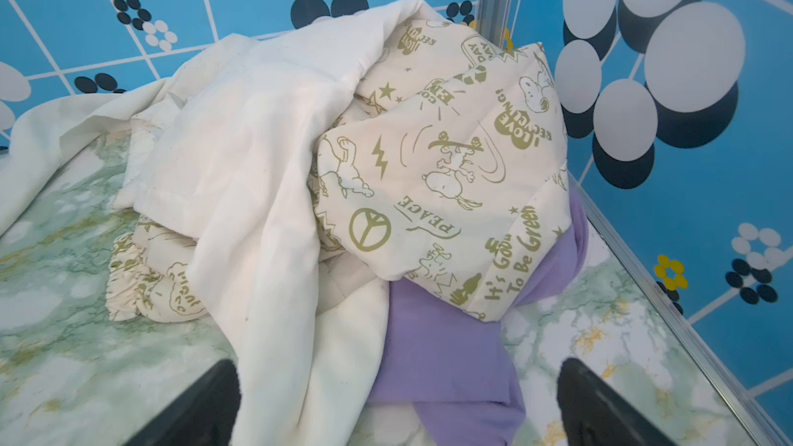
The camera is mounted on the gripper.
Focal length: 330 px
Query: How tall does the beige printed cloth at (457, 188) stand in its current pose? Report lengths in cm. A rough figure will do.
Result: 12cm
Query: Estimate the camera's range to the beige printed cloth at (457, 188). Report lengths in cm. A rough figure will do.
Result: 26cm
